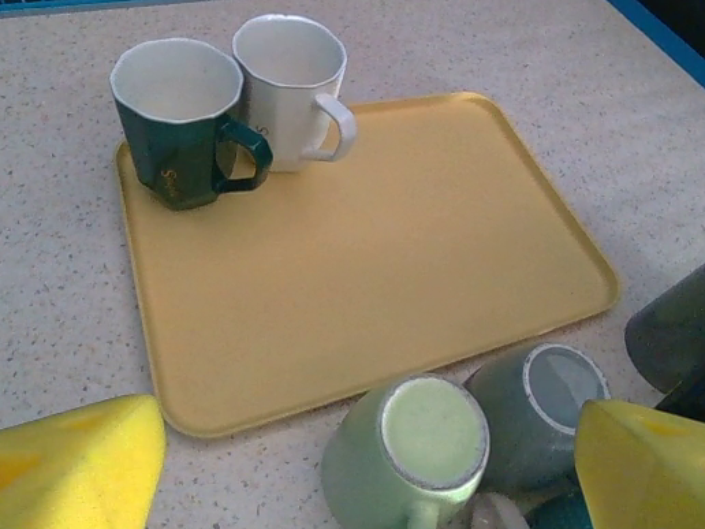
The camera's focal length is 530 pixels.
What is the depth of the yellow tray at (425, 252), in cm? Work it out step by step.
Real size ≈ 38.0 cm
Edge pixels: (139, 296), (572, 214)
Size in pixels = √((572 - 139)² + (296 - 214)²) = 441 px
Depth = focal length · real size / size in pixels = 530 · 38.0 / 441 = 45.7 cm
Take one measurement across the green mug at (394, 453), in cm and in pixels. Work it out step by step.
Real size ≈ 7.7 cm
Edge pixels: (345, 420), (465, 501)
Size in pixels = √((465 - 345)² + (501 - 420)²) = 145 px
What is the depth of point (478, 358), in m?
0.401
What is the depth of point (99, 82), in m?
0.491
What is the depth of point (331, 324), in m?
0.392
